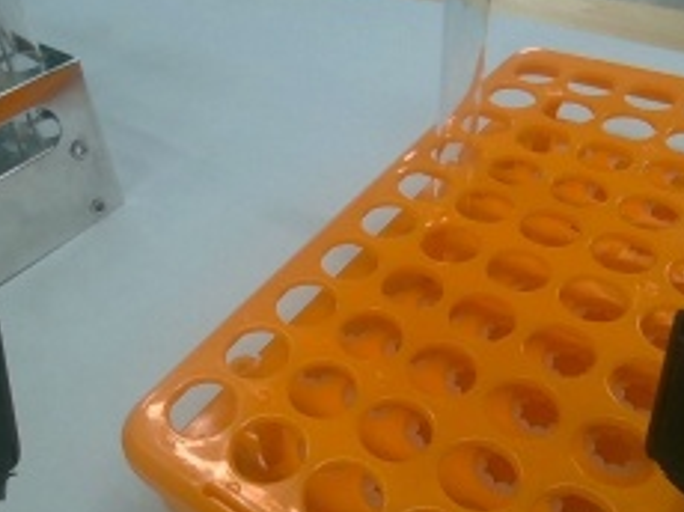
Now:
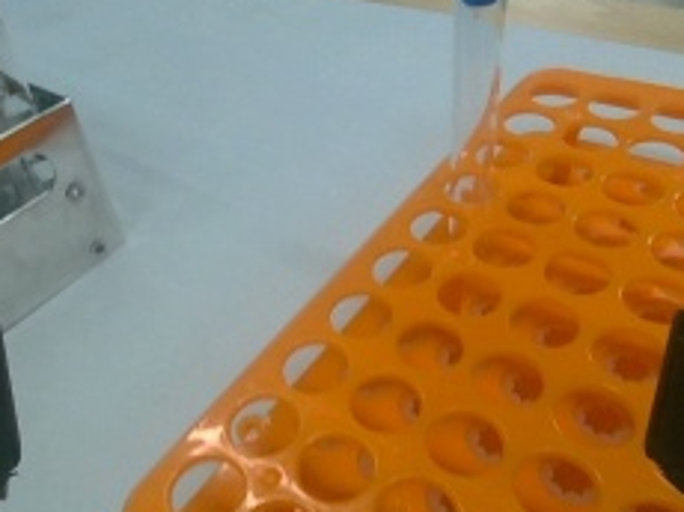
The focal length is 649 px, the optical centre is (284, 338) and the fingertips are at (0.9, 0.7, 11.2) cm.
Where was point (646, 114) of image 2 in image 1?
[620, 92]
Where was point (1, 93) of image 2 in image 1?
[10, 51]
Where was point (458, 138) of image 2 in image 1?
[445, 105]
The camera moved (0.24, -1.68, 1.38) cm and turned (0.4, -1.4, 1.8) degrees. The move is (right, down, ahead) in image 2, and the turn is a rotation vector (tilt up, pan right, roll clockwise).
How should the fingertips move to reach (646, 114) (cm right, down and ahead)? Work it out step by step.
Match in image 1: (620, 92)
Lens distortion: small
With the camera's turn undone = (620, 92) rotated by (-0.4, 1.4, -1.8) degrees = (631, 83)
Shift in y = 83 − 114 = -31 px
Pixels from centre = 83 − 338 = -255 px
Depth = (focal length × move down − pixels from centre × move ahead) / shift = (649 × (-1.68) − (-255) × 1.38) / (-31) = (-1090.32 − (-351.9)) / (-31) = -738.42 / (-31) = 23.8 cm
Right of the camera ≈ 13.4 cm
Down from the camera ≈ -8.3 cm
From the fingertips = (right, down, depth) − fingertips = (13.4, -8.3, 23.8) − (0.9, 0.7, 11.2) = (12.5, -9.0, 12.6) cm
Is that point where the fingertips would close? no
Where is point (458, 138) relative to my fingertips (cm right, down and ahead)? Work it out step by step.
Match in image 1: (445, 105)
Lens distortion: small
With the camera's turn undone = (445, 105) rotated by (-0.4, 1.4, -1.8) degrees = (454, 103)
Shift in y = 103 − 138 = -35 px
Pixels from centre = 103 − 338 = -235 px
Depth = (focal length × move down − pixels from centre × move ahead) / shift = (649 × (-1.68) − (-235) × 1.38) / (-35) = (-1090.32 − (-324.3)) / (-35) = -766.02 / (-35) = 21.9 cm
Right of the camera = (x − centre x) × depth / focal length = (458 − 284) × 21.9 / 649 = 5.9 cm
Down from the camera = (y − centre y) × depth / focal length = (138 − 338) × 21.9 / 649 = -6.7 cm
From the fingertips = (right, down, depth) − fingertips = (5.9, -6.7, 21.9) − (0.9, 0.7, 11.2) = (5.0, -7.4, 10.7) cm
Is that point where the fingertips would close? no
